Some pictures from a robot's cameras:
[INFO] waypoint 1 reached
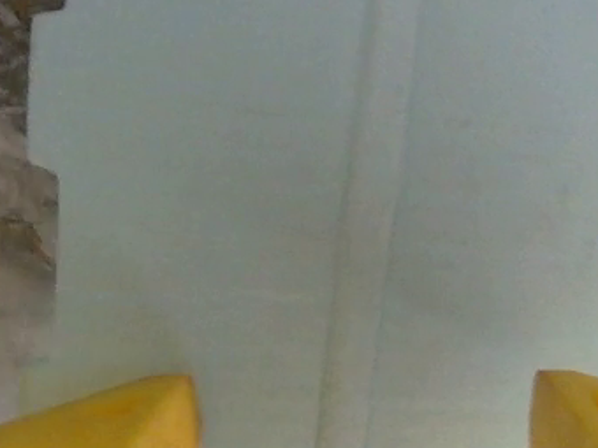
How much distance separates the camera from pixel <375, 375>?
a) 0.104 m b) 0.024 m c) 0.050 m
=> a) 0.104 m
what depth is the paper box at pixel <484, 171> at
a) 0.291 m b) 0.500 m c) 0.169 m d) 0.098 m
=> d) 0.098 m
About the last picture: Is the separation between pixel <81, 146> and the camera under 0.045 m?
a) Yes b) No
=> b) No
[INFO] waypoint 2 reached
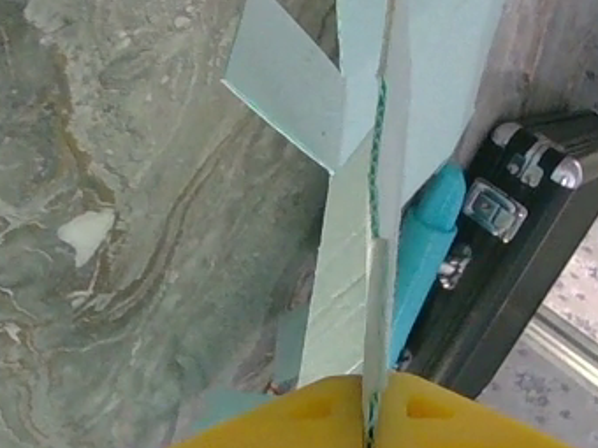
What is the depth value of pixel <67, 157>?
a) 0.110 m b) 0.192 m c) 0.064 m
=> b) 0.192 m
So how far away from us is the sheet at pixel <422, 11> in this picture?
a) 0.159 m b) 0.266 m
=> b) 0.266 m
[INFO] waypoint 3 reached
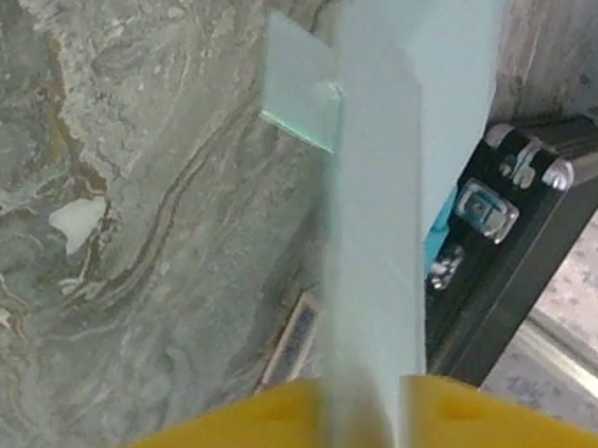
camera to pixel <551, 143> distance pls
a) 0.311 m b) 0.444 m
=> b) 0.444 m
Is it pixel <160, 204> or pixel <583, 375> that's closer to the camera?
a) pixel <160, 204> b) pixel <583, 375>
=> a) pixel <160, 204>
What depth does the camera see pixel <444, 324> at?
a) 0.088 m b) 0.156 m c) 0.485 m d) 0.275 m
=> c) 0.485 m
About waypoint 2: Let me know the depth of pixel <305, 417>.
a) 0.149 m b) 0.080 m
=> b) 0.080 m
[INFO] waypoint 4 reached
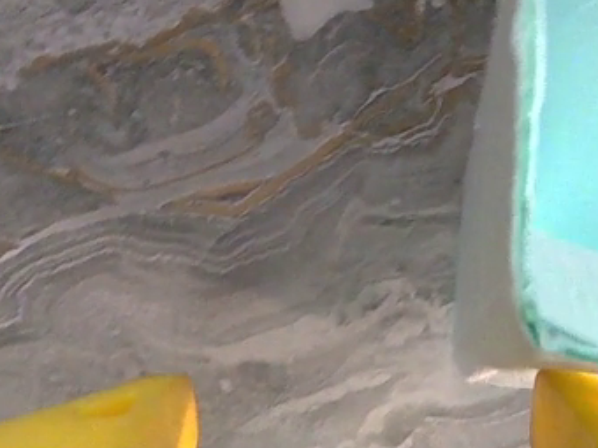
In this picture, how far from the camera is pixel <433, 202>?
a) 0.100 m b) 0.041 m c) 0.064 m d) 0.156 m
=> d) 0.156 m
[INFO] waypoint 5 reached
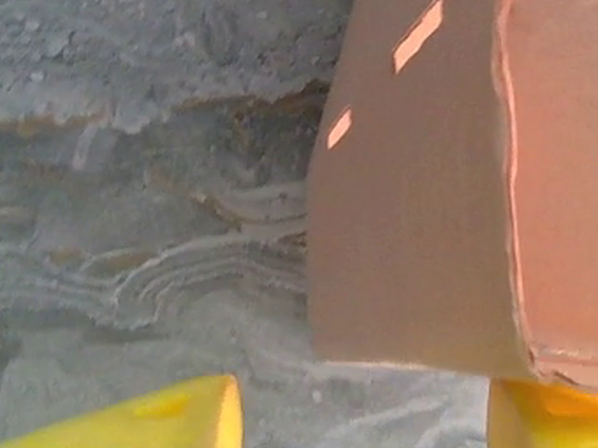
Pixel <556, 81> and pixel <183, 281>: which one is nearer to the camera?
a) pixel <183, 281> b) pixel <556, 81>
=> b) pixel <556, 81>
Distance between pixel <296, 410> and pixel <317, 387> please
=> 0.007 m
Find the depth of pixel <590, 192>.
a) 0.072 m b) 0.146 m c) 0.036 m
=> a) 0.072 m
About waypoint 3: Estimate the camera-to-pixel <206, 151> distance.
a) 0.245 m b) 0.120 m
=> a) 0.245 m
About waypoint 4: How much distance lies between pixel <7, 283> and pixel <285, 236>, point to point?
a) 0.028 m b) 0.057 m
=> b) 0.057 m
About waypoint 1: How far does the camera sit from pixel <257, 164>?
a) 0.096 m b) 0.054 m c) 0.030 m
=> a) 0.096 m
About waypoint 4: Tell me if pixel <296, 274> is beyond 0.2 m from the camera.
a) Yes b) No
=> b) No
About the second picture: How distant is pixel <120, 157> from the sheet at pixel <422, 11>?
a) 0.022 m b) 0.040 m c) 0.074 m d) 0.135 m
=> d) 0.135 m
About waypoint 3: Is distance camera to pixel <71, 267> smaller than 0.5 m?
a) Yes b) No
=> a) Yes
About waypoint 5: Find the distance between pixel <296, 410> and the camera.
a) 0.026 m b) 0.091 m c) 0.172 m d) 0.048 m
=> c) 0.172 m
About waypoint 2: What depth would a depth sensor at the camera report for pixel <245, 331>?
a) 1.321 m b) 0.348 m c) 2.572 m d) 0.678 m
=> b) 0.348 m
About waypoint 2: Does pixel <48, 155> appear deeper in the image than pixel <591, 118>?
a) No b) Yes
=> a) No
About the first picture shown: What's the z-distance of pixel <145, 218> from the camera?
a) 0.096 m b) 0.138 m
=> a) 0.096 m
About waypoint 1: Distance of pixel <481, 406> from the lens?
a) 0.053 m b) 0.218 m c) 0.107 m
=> c) 0.107 m
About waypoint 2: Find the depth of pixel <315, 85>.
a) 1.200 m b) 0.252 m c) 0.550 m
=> b) 0.252 m
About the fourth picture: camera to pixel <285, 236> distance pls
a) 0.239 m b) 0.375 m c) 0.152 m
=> c) 0.152 m
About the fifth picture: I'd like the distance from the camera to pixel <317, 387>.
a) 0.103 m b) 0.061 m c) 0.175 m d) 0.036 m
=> c) 0.175 m
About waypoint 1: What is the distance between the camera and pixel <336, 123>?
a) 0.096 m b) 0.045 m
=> a) 0.096 m
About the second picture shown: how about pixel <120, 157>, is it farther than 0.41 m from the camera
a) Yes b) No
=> b) No
